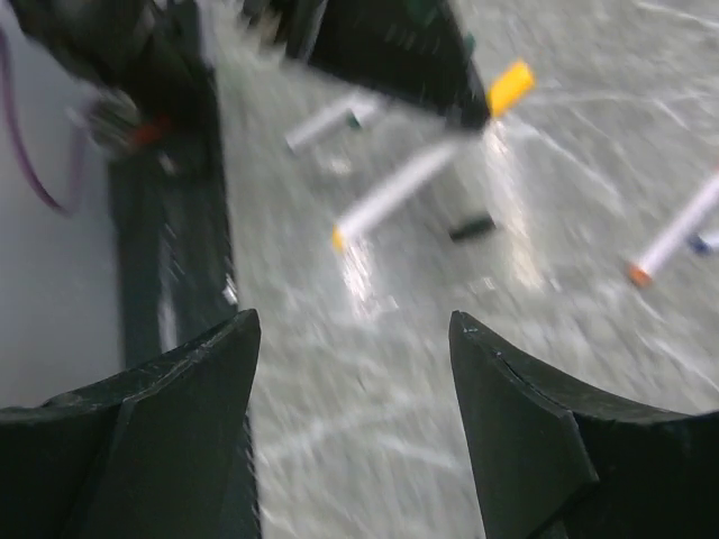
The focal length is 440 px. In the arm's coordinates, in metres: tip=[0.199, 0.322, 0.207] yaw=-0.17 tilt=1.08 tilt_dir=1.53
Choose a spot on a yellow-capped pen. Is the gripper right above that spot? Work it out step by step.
Yellow-capped pen: pixel (515, 83)
Spot straight below the gripper: (423, 338)
Offset right in the image ≈ 0.061 m
Offset up in the image ≈ 0.101 m
Image right, in the arm's axes = (cos(yaw), sin(yaw)) = (cos(-0.17), sin(-0.17)) = (0.986, -0.169)
Image up, in the arm's axes = (-sin(yaw), cos(yaw)) = (0.169, 0.986)
Move = offset right · image right + offset up · image up = 0.061 · (0.986, -0.169) + 0.101 · (0.169, 0.986) = (0.077, 0.089) m
Target = tip + move = (0.199, 0.322) + (0.077, 0.089) = (0.276, 0.411) m
Length of the move = √(0.077² + 0.089²) = 0.118 m
Lined up (within 0.02 m)? 0.118 ≥ 0.02, so no
